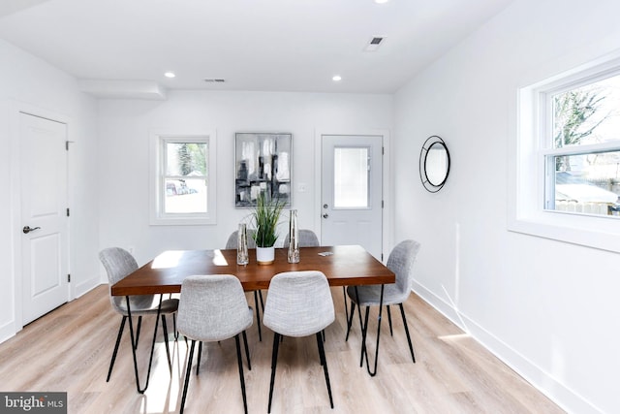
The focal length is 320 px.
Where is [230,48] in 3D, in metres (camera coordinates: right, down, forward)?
(-0.75, -1.48, 3.04)

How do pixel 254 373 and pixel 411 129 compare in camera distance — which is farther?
pixel 411 129

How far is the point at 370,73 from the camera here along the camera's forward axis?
3.70 m

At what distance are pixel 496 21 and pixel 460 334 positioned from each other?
255cm

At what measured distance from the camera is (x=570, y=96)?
2.07 meters

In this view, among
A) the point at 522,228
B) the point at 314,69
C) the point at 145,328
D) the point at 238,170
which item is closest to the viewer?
the point at 522,228

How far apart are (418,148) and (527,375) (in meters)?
2.47

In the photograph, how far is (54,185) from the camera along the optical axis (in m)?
3.49

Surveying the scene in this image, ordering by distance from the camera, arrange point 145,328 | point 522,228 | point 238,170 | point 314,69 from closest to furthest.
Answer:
point 522,228
point 145,328
point 314,69
point 238,170

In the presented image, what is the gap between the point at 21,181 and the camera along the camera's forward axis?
9.95 ft

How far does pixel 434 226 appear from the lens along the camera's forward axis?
11.5 ft

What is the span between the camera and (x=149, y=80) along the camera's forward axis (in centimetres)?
392

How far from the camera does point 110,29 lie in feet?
8.71

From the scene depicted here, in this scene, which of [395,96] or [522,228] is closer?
[522,228]

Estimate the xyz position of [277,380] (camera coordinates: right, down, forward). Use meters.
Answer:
(-0.22, 1.16, 2.17)

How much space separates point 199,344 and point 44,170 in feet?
8.43

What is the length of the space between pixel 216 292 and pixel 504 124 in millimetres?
2323

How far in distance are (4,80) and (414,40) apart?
3.60m

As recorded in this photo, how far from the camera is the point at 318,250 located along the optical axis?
2812 mm

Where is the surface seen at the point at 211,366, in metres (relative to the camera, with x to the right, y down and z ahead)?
(-0.71, 1.15, 2.33)

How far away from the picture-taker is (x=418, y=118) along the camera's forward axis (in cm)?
382

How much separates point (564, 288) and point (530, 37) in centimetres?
163
